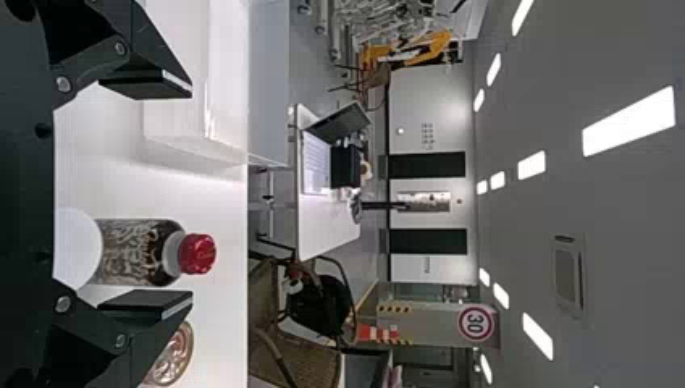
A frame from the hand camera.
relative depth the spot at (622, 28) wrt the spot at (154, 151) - 2.3 meters
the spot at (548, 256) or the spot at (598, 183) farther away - The spot at (548, 256)
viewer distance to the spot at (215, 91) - 0.6 meters
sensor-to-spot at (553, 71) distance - 3.9 meters
